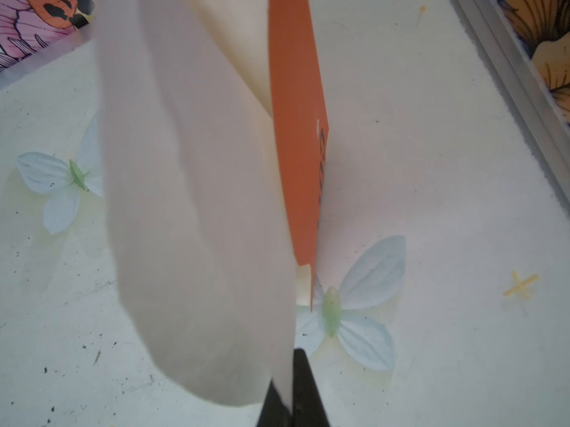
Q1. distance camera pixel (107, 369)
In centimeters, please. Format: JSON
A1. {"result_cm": 19}

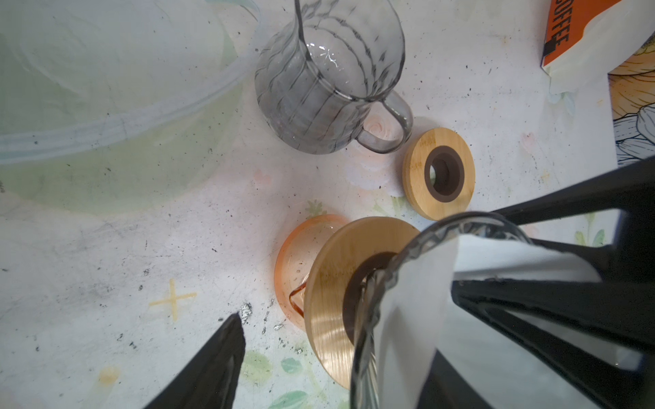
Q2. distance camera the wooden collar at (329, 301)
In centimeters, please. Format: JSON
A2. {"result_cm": 13}

